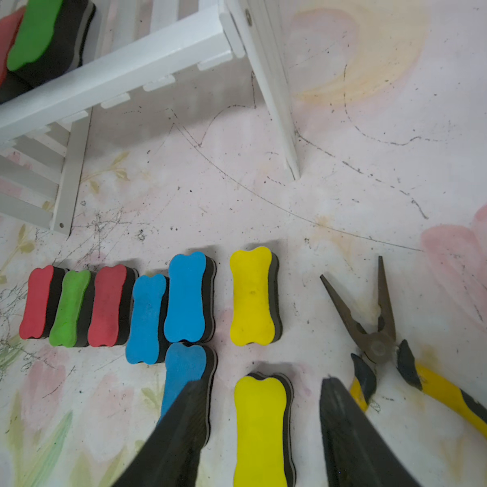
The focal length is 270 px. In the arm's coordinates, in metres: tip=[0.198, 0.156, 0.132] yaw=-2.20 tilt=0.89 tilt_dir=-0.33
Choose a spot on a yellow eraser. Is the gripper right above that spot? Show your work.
Yellow eraser: pixel (259, 429)
Spot straight below the gripper: (314, 372)
Offset right in the picture ~ -0.037 m
Offset up in the picture ~ -0.033 m
Picture right, in the arm's axes = (cos(yaw), sin(yaw)) = (cos(-2.20), sin(-2.20)) = (-0.589, -0.808)
Picture up, in the arm's axes = (-sin(yaw), cos(yaw)) = (0.808, -0.589)
Move = offset right * picture right + offset up * picture up = -0.037 * (-0.589, -0.808) + (-0.033) * (0.808, -0.589) = (-0.005, 0.049) m
Target = tip + move = (0.198, 0.156) + (-0.005, 0.049) = (0.193, 0.205) m
Distance to move = sqrt((-0.005)**2 + 0.049**2) = 0.049 m
Lined up (within 0.02 m)? 0.049 >= 0.02, so no
